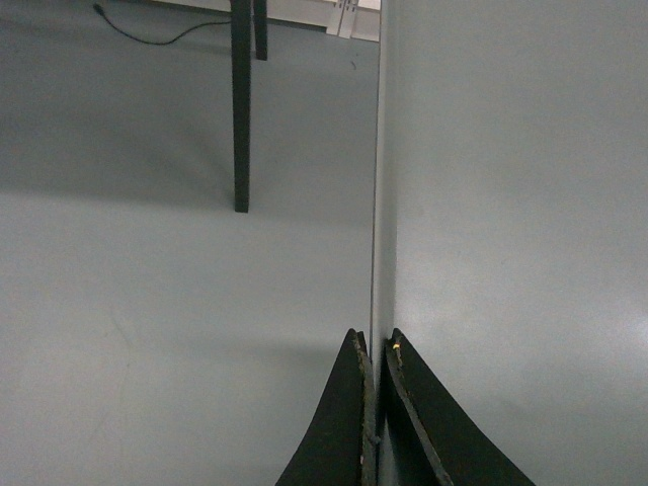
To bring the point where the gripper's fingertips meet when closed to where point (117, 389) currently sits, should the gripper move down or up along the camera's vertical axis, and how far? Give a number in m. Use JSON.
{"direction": "down", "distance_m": 0.272}

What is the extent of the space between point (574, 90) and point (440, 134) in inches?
2.10

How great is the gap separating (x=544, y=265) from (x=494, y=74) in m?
0.07

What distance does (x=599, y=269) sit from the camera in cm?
11.9

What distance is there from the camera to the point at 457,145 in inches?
4.89

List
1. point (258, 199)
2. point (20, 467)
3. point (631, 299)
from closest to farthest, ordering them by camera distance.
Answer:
1. point (631, 299)
2. point (20, 467)
3. point (258, 199)

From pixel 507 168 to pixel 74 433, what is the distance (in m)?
0.99

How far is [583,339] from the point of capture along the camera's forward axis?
0.371 feet

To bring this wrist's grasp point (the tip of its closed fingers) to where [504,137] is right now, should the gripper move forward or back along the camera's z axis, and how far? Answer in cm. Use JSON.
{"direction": "forward", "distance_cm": 2.3}

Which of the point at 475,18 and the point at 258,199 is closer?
the point at 475,18

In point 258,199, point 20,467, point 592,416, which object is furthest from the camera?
point 258,199

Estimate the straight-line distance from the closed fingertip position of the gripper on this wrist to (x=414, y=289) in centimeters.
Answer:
2.6

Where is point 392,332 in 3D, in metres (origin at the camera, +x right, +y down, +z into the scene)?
(0.013, 0.018, 0.092)

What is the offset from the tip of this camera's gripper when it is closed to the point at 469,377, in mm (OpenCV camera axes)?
(28, 12, 11)

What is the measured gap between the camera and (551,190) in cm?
11.9

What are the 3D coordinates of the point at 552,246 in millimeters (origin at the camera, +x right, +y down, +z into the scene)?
(61, -1, 114)

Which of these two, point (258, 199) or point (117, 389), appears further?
point (258, 199)

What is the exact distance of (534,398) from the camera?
107mm

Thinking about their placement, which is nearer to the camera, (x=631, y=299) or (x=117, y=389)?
(x=631, y=299)

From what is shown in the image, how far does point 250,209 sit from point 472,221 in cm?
97.9

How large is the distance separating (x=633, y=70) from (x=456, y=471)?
0.557 feet

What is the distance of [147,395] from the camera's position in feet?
2.84

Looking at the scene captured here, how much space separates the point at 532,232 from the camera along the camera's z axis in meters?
0.11

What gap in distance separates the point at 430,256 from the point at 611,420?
0.06 meters

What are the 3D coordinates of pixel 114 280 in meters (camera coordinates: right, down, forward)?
(-0.510, 0.069, 0.942)

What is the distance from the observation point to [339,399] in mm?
74

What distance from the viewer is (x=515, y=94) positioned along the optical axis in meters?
0.13
